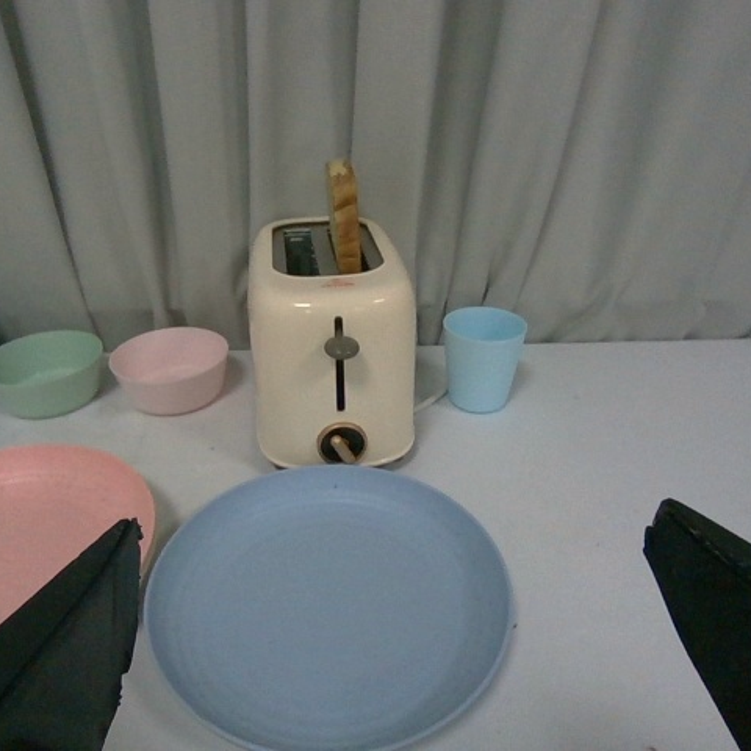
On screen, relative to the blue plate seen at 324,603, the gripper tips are higher.
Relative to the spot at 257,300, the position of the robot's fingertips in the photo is lower.
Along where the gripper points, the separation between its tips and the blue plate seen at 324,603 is 20.1 cm.
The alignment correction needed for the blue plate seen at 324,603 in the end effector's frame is 0.5 cm left and 25.4 cm down.
